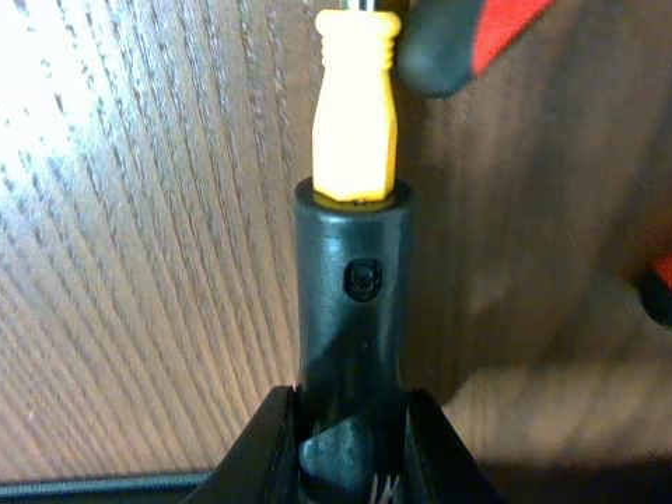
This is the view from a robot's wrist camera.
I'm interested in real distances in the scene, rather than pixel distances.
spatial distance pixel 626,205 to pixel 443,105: 4 centimetres
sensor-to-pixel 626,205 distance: 8 centimetres
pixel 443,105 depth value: 7 centimetres
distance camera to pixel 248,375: 11 centimetres
